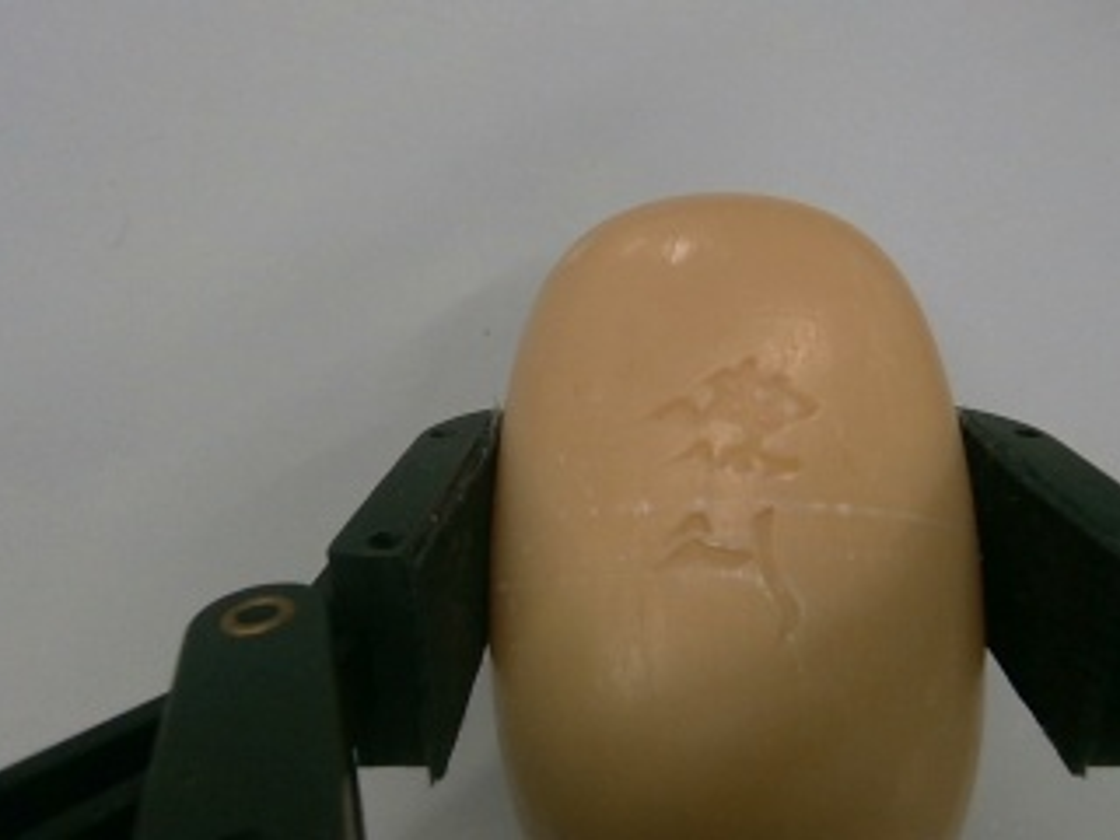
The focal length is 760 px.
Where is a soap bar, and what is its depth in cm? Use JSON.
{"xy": [740, 631], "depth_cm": 7.2}
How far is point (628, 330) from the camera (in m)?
0.085
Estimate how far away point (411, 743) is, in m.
0.070
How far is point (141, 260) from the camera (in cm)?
15.1
